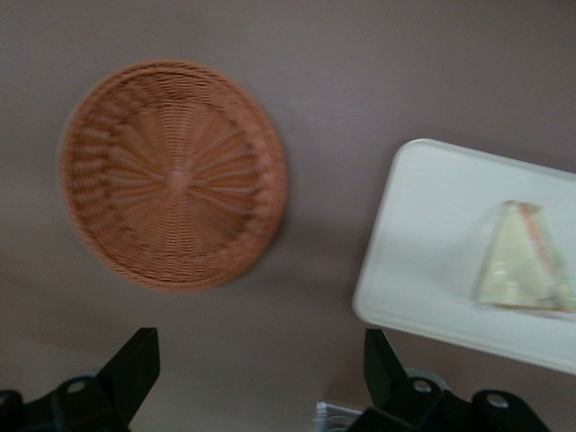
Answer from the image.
Would the centre of the photo get closer to the wrapped triangular sandwich if the wrapped triangular sandwich were nudged slightly leftward?

yes

A puck slides from the reddish-brown wicker basket at (172, 171) horizontally toward the right border of the image. Will it go over the image's central vertical line?

yes

